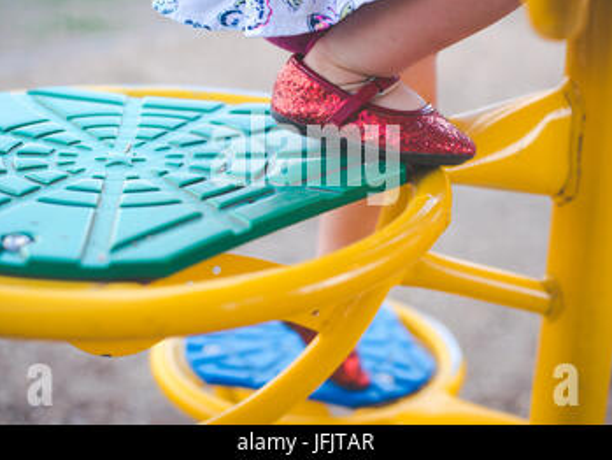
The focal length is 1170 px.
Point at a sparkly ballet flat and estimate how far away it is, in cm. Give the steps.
Pixel: (367, 116)
Endpoints: (274, 85), (474, 153)
Size in pixels = sqrt((474 - 274)**2 + (153 - 85)**2) = 211 px
Physical size ~ 14.5 cm
Distance = focal length * physical size / size in pixels = 1170 * 14.5 / 211 = 80.4 cm
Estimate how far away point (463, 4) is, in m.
0.754
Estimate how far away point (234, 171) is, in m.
0.796
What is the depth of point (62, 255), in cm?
68.5
